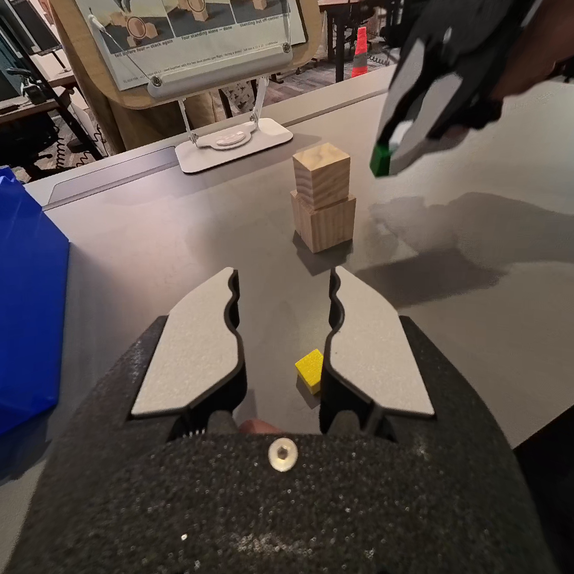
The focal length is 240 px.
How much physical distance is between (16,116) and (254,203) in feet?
7.368

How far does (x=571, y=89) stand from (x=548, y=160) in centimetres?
27.4

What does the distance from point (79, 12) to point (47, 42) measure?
271.3cm

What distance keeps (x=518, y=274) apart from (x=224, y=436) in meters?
0.275

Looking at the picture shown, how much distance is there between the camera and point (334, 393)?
7.2cm

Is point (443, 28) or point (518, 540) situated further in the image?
point (443, 28)

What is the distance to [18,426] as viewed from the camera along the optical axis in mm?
193

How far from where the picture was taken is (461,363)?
17.4cm

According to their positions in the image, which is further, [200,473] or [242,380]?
[242,380]

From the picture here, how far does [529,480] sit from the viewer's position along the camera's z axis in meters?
0.198

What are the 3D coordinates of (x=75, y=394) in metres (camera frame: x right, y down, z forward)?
(-0.179, 0.091, 0.204)

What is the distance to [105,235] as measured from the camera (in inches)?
13.90

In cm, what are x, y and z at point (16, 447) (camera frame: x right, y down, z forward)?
(-20.6, 12.2, 18.3)

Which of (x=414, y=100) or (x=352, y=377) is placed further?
(x=414, y=100)

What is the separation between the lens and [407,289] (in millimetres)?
221

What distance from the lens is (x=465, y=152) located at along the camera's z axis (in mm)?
349

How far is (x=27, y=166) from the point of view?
6.505 feet
